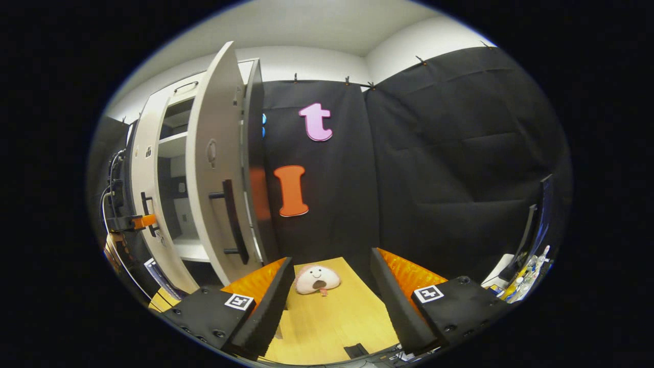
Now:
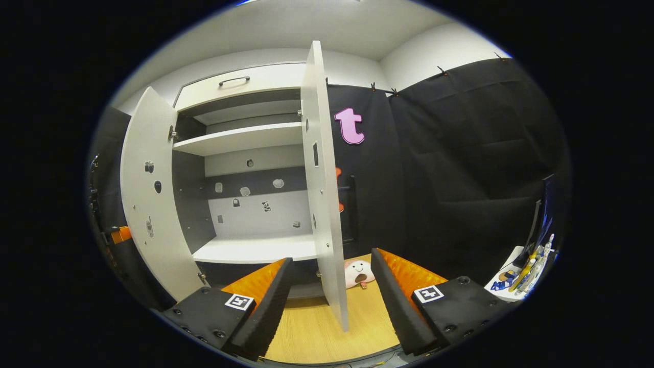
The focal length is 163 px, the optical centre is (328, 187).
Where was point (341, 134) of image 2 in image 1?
[306, 130]
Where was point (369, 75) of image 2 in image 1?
[349, 70]
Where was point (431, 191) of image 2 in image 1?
[407, 191]
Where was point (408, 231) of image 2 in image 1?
[383, 233]
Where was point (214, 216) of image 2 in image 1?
[180, 215]
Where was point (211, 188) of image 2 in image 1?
[176, 188]
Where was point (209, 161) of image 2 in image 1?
[174, 162]
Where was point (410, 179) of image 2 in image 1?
[384, 178]
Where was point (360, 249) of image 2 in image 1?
[329, 252]
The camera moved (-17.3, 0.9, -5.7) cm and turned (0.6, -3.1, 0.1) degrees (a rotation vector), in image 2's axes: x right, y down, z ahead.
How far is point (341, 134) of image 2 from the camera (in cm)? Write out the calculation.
In image 1: (306, 130)
Lens distortion: too large to triangulate
Depth by eye ~ 104.6 cm
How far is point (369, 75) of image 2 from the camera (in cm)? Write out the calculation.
In image 1: (349, 70)
Lens distortion: too large to triangulate
Depth by eye ~ 140.0 cm
